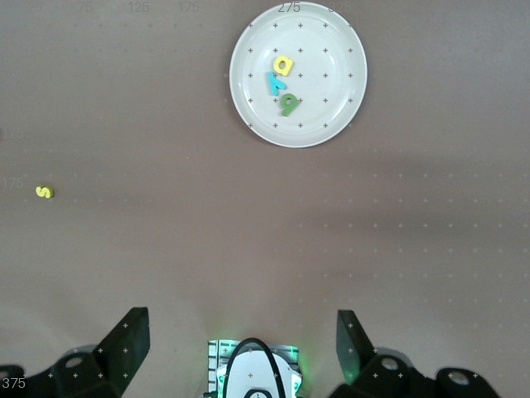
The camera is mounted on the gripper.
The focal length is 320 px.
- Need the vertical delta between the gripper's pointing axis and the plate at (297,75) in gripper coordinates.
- up 208 mm
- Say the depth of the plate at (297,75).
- roughly 479 mm
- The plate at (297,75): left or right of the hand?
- right
